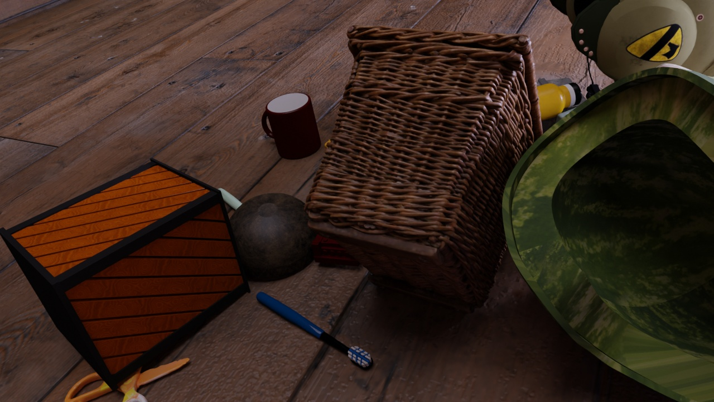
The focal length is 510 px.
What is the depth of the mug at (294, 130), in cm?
83.7
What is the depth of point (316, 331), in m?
0.528
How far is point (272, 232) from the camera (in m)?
0.600
